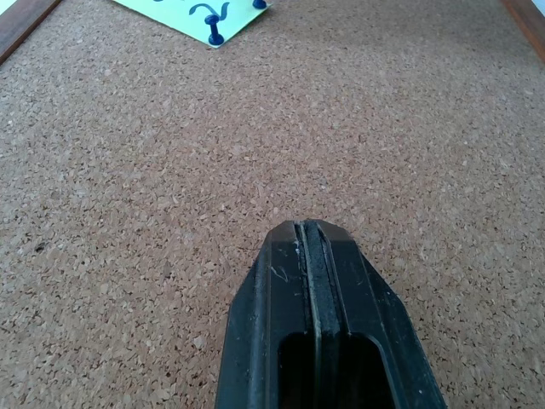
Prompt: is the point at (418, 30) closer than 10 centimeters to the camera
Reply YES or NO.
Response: NO

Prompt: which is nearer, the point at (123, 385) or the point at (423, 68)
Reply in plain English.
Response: The point at (123, 385), I think.

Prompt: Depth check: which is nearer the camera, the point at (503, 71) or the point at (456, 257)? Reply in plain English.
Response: Closer: the point at (456, 257)

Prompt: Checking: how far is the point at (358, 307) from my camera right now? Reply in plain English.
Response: Estimated at 6.3 centimeters.

